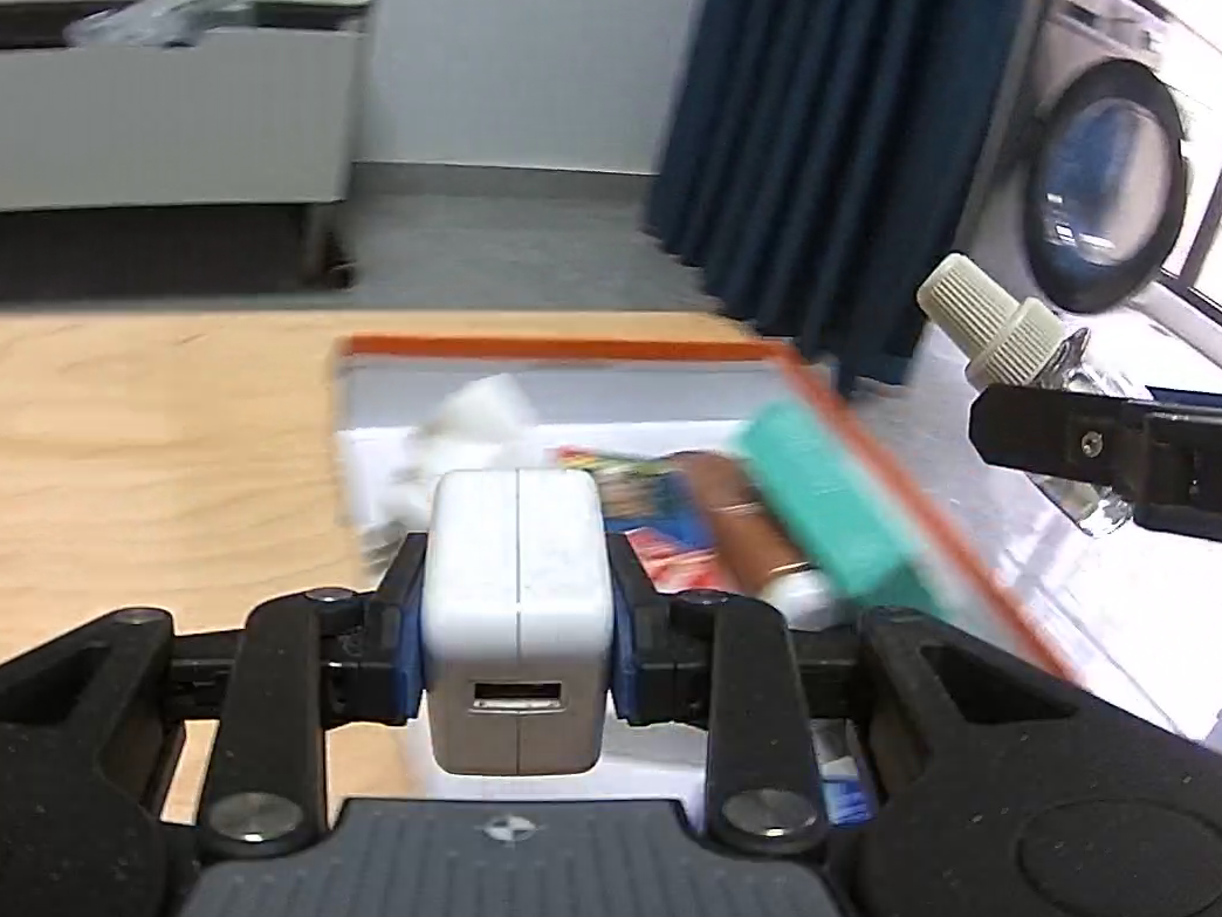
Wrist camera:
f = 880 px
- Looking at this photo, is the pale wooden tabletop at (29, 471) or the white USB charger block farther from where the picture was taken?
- the pale wooden tabletop
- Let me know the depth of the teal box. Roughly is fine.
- 0.31 m
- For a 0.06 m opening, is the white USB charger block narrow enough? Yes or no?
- yes
